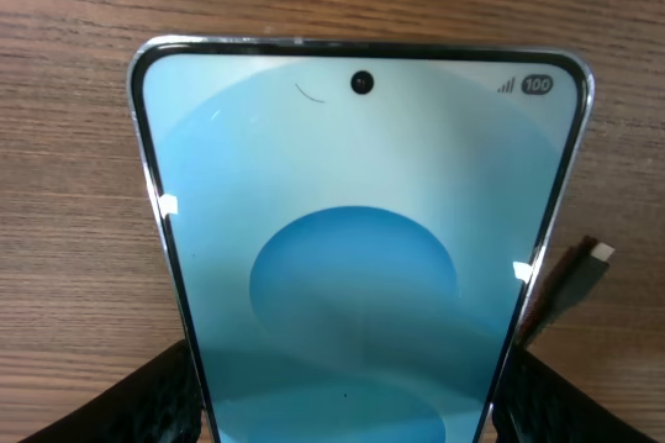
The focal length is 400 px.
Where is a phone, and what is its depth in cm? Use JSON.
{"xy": [358, 161], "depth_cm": 6.5}
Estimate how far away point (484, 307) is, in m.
0.079
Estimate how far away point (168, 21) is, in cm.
11.8
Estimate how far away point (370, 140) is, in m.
0.063
